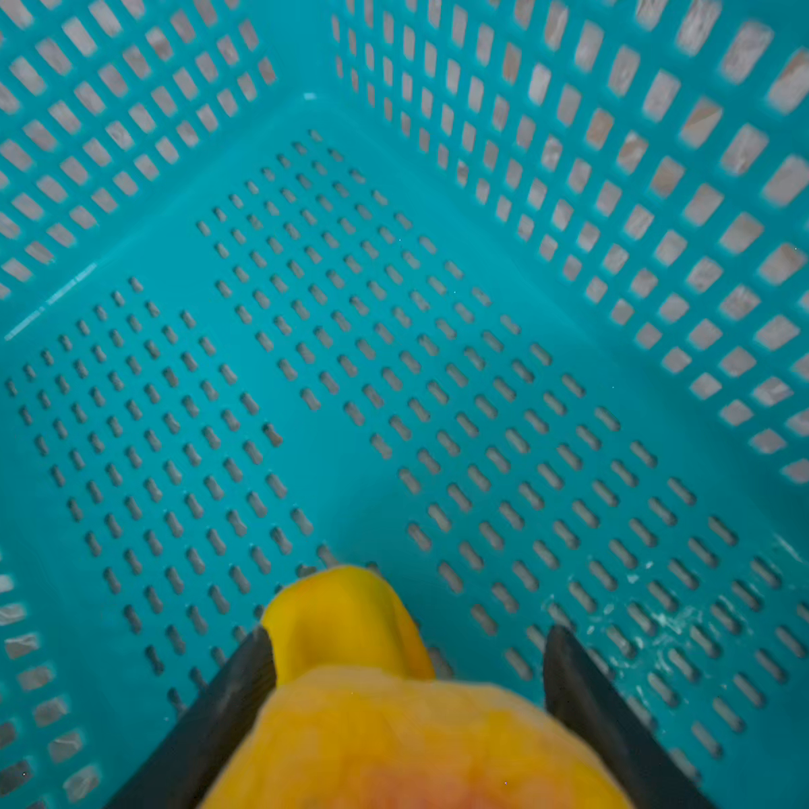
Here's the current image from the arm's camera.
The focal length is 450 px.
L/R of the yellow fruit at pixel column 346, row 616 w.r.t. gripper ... Left
